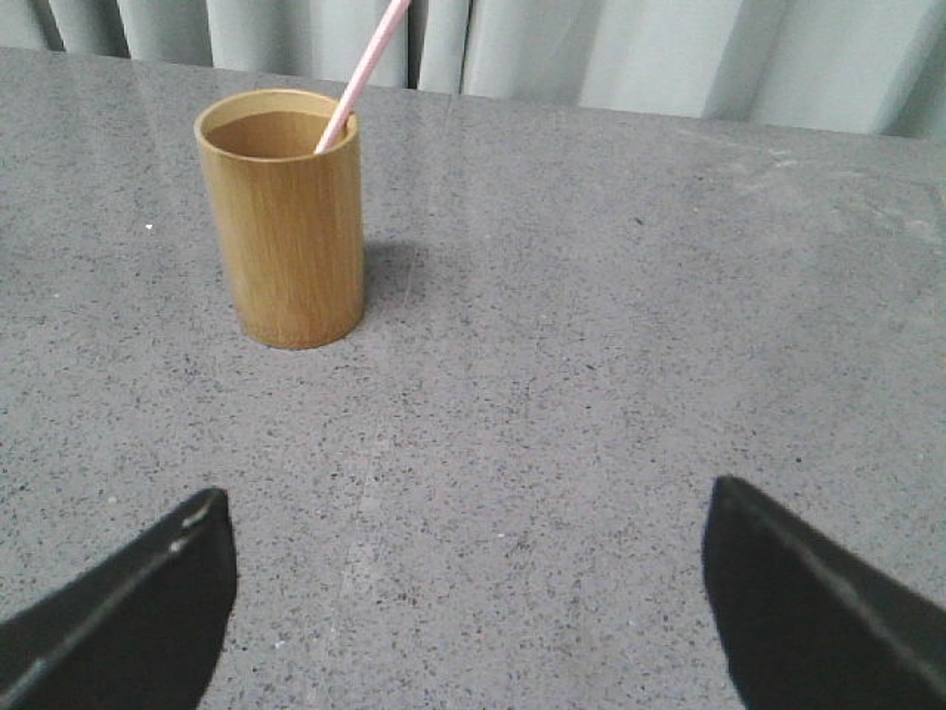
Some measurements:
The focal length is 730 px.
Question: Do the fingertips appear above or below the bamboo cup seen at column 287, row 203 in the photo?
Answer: Below.

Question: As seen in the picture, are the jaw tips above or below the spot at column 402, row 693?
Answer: Above.

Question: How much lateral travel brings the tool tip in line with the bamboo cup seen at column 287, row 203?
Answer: 96 millimetres to the left.

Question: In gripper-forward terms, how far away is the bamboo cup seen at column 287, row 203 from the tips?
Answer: 268 millimetres.

